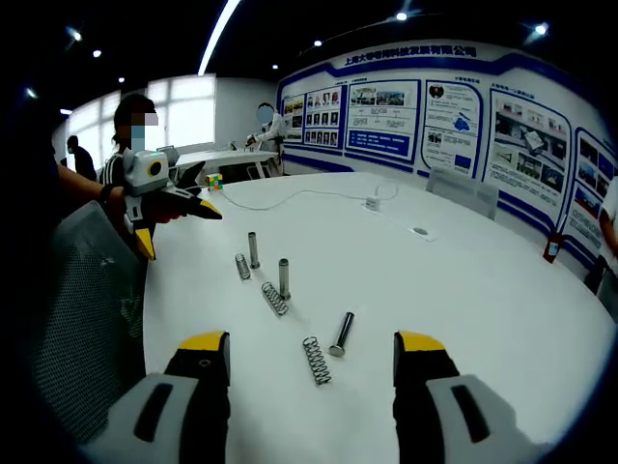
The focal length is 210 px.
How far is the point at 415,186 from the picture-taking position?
2.13 meters

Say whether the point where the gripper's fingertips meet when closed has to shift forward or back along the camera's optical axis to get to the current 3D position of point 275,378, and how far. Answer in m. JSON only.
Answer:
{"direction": "forward", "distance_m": 0.033}

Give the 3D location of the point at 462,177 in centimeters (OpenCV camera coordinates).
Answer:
(81.1, -33.6, 85.0)

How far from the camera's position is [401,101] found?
183.8 cm

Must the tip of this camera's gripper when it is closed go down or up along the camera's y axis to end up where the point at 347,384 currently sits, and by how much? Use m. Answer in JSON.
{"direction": "down", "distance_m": 0.076}

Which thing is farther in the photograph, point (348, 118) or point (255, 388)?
point (348, 118)

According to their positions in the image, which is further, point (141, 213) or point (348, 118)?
point (348, 118)

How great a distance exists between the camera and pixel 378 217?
538mm

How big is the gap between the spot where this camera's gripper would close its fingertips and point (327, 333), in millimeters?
99

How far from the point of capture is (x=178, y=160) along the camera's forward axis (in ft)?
7.03

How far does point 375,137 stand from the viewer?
2.36 meters

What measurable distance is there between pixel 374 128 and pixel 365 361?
2767 millimetres

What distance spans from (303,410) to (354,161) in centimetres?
303.3

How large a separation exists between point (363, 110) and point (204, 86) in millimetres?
3388

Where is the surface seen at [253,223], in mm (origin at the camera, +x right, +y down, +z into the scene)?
(-135, -36, 455)

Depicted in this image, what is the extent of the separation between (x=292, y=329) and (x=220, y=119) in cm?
473.1

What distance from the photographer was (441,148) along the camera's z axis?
1.69 meters

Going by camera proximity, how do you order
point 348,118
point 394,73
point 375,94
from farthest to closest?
point 348,118
point 375,94
point 394,73

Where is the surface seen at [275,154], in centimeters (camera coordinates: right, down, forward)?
(-43.1, -99.9, 222.4)

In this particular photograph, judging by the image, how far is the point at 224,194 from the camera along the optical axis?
653 mm

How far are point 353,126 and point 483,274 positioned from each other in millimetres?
2845

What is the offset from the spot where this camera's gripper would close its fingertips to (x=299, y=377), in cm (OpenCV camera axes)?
(-1.6, 7.0, 3.7)

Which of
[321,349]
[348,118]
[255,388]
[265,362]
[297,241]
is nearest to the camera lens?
[255,388]

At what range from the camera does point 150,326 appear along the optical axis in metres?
0.18

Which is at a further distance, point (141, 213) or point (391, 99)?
point (391, 99)

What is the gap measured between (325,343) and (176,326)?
7.12 inches

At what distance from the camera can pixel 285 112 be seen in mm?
3892
